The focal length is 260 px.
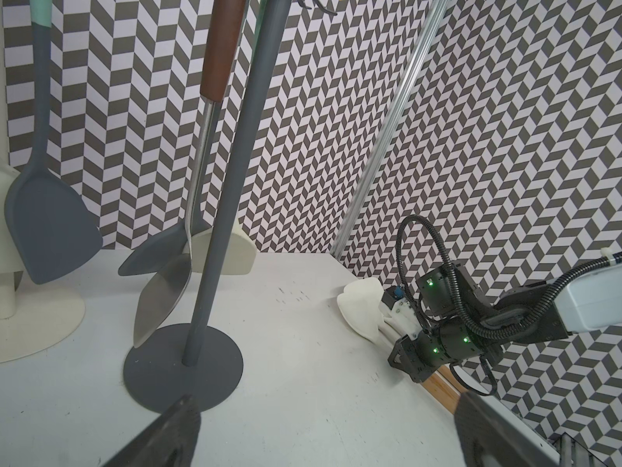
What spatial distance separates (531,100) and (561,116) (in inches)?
2.74

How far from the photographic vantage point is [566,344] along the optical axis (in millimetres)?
511

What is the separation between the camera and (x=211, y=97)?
0.759ft

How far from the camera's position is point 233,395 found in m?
0.327

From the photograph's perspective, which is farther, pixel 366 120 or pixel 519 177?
pixel 366 120

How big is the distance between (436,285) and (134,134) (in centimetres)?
54.6

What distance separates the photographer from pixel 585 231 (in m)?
0.511

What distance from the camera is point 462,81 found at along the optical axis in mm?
702

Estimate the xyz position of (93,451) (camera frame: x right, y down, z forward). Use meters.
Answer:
(-0.202, 0.189, 0.231)

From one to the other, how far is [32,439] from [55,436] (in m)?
0.015

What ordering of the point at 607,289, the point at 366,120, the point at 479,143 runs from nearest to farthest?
the point at 607,289 → the point at 479,143 → the point at 366,120

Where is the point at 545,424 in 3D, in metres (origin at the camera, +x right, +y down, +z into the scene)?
(0.493, 0.376, 0.520)

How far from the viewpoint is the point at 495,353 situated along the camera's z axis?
34.8 cm

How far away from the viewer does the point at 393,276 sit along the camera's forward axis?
80.9 cm

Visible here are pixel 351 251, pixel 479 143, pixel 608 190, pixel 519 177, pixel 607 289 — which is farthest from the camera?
pixel 351 251

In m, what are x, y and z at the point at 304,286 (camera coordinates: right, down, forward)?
(-0.014, 0.127, 0.647)

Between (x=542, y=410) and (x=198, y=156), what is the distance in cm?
77.8

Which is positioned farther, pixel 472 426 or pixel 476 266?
pixel 476 266

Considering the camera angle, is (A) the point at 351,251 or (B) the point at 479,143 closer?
(B) the point at 479,143

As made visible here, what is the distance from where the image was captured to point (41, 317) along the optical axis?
32.3 centimetres

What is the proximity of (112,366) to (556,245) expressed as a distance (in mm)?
796

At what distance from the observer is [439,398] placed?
1.501 ft

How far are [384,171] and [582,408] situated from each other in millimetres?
691
